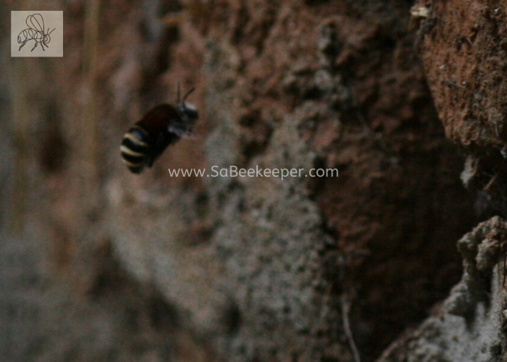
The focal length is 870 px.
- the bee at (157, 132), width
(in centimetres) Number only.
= 0.5
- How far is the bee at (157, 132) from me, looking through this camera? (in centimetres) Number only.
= 11.9
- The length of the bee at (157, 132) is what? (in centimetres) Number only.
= 1.4
